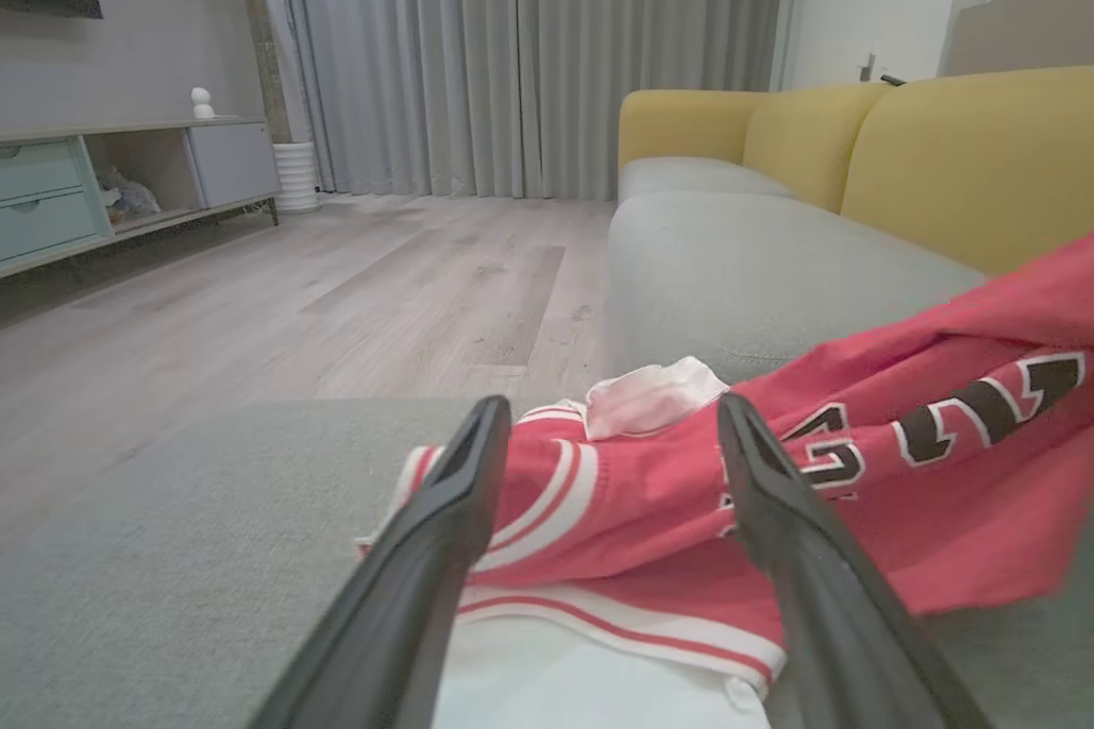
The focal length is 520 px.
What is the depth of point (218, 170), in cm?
208.7
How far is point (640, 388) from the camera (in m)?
0.309
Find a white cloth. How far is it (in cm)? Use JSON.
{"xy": [640, 401], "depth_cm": 30.6}
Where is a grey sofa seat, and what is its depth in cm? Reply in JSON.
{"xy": [750, 275], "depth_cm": 71.8}
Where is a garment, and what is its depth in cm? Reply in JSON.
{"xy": [947, 413], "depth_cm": 19.4}
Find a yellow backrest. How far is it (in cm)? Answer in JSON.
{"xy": [806, 121], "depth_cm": 177.0}
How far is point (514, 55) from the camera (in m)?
3.144
